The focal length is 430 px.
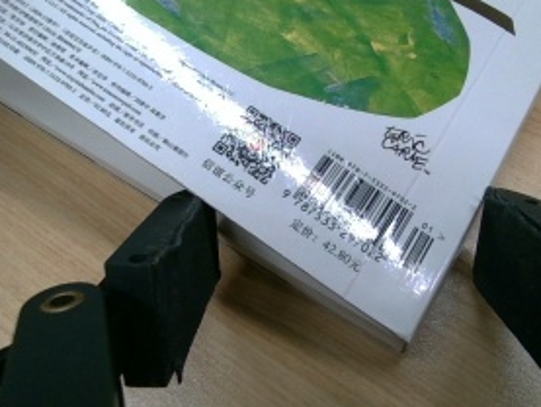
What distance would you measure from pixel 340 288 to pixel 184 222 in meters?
0.031

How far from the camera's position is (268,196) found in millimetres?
84

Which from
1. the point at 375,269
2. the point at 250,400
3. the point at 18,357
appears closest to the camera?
the point at 18,357

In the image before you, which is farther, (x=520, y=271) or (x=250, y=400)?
(x=250, y=400)

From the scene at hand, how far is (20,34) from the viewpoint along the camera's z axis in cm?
10.6

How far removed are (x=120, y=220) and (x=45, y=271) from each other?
0.024m

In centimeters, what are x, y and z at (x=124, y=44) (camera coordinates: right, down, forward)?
(-3.1, -3.4, 9.5)

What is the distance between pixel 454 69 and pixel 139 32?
0.231 ft

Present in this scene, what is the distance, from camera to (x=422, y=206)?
0.082 meters

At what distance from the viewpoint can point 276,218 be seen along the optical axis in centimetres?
8.2

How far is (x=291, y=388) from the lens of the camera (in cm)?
9.8

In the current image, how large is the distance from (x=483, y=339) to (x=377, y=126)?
0.184ft

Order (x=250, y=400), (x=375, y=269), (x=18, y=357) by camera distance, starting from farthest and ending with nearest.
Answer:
(x=250, y=400) → (x=375, y=269) → (x=18, y=357)

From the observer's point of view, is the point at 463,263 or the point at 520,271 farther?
the point at 463,263

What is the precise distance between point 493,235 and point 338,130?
0.037m

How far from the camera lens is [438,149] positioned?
8.6 centimetres

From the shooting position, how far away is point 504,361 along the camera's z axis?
0.303 ft

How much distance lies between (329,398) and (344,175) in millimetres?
51

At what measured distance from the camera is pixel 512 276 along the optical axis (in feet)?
0.245

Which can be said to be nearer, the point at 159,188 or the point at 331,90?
the point at 331,90

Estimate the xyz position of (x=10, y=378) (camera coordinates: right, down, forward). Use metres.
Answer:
(-0.030, 0.021, 0.053)

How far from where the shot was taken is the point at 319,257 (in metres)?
0.079

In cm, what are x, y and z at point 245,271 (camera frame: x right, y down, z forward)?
(-0.6, 1.7, 11.1)
